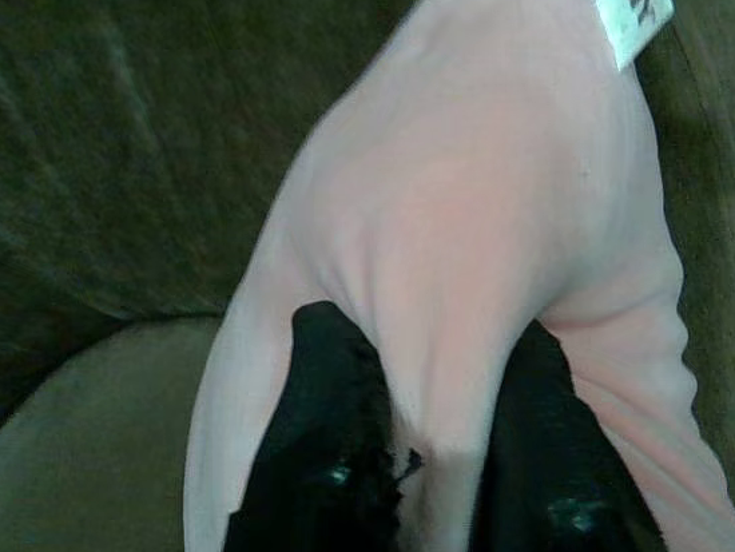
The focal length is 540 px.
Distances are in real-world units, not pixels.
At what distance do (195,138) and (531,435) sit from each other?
13.32 inches

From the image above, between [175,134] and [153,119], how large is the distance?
0.058 ft

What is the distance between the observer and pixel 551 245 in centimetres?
7.9

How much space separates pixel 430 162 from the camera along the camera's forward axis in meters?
0.08

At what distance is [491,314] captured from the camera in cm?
6.8

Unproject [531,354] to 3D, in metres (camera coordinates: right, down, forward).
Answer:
(0.022, 0.010, 0.071)

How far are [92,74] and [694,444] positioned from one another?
0.38 metres

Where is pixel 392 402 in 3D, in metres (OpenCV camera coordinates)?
(0.003, 0.016, 0.066)

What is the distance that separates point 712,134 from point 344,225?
15.5cm

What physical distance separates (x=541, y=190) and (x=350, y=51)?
223mm

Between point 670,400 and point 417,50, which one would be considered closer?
point 670,400

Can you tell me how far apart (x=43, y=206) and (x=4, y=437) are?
0.25 meters

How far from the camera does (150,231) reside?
16.37 inches

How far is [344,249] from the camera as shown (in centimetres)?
8.5

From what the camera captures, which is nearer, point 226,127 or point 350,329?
point 350,329

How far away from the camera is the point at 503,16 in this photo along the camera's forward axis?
112 mm

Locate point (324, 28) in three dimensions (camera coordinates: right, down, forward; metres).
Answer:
(-0.022, -0.127, 0.281)

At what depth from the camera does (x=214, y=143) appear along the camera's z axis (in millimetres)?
351

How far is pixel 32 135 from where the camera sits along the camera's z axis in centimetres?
38.5

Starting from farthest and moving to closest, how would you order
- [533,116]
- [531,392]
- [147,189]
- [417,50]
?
1. [147,189]
2. [417,50]
3. [533,116]
4. [531,392]

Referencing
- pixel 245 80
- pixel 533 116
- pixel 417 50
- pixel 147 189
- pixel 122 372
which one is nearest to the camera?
pixel 533 116

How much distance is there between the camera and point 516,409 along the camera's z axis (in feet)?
0.20

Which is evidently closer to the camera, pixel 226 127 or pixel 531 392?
pixel 531 392
